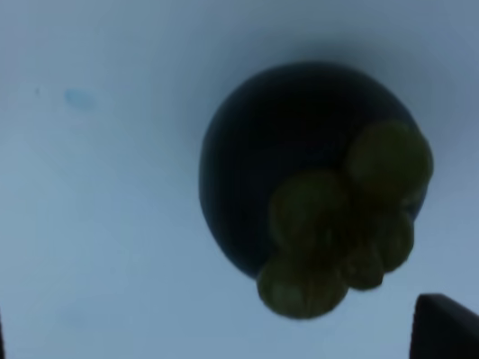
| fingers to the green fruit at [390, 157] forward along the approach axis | 35 millimeters |
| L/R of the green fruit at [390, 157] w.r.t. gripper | right |
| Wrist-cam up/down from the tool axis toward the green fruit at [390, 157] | up |
